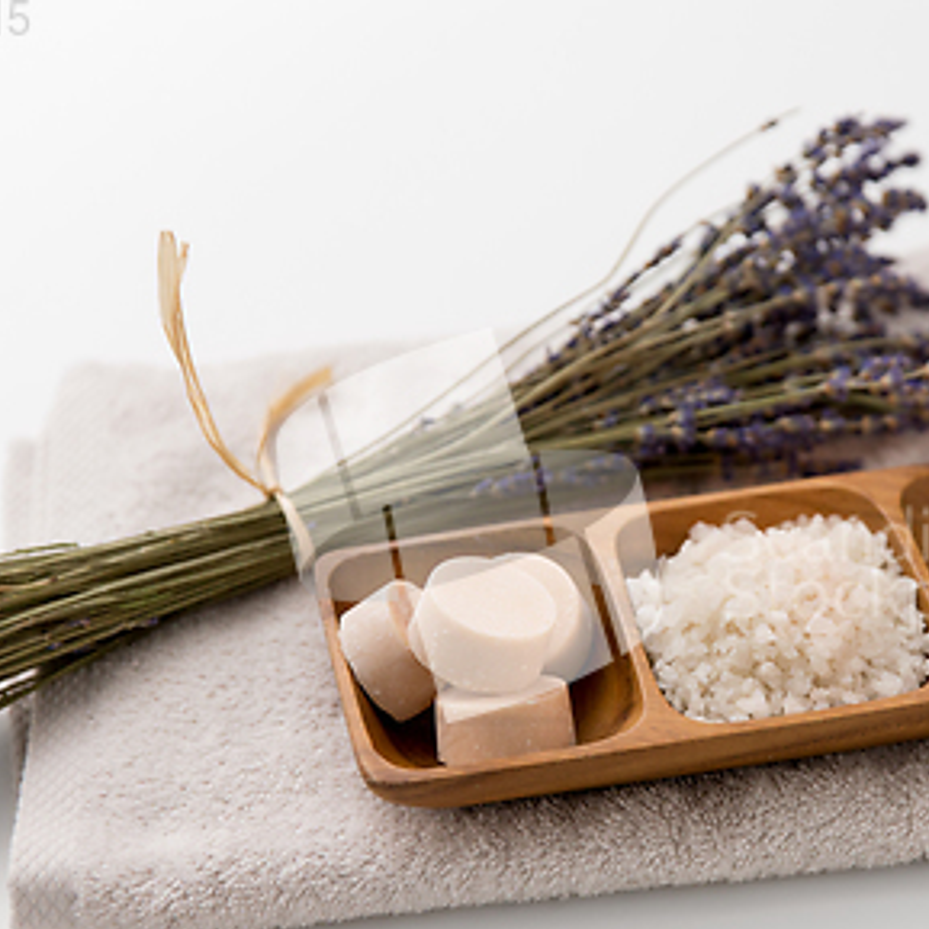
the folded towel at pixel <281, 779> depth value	77cm
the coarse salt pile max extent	8cm
